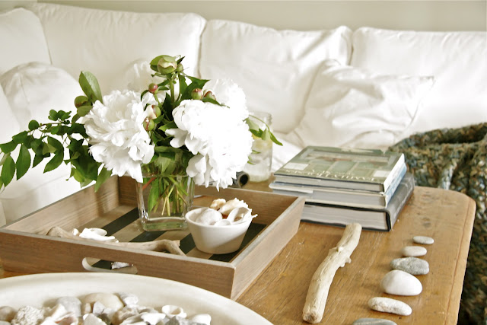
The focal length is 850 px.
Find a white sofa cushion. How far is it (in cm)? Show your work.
Location: (116, 39)
Endpoints: (46, 38), (198, 41)
Size in the image = √((198 - 46)² + (41 - 38)²) = 152 px
Physical size ≈ 58.9 cm
Distance from the camera = focal length × physical size / size in the image = 850 × 58.9 / 152 = 329.4 cm
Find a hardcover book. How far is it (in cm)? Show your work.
Location: (340, 193)
Endpoints: (273, 192), (393, 193)
Size in the image = √((393 - 273)² + (193 - 192)²) = 120 px
Physical size ≈ 24.2 cm
Distance from the camera = focal length × physical size / size in the image = 850 × 24.2 / 120 = 171.4 cm
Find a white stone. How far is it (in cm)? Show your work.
Location: (401, 283)
Endpoints: (381, 281), (422, 287)
Size in the image = √((422 - 381)² + (287 - 281)²) = 41 px
Physical size ≈ 6.8 cm
Distance from the camera = focal length × physical size / size in the image = 850 × 6.8 / 41 = 141.0 cm
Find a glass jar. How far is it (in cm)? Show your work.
Location: (260, 151)
Endpoints: (258, 181), (262, 112)
Size in the image = √((262 - 258)² + (181 - 112)²) = 69 px
Physical size ≈ 16.0 cm
Distance from the camera = focal length × physical size / size in the image = 850 × 16.0 / 69 = 197.1 cm
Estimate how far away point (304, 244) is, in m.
1.603
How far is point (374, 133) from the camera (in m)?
2.776
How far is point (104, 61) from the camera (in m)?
3.305
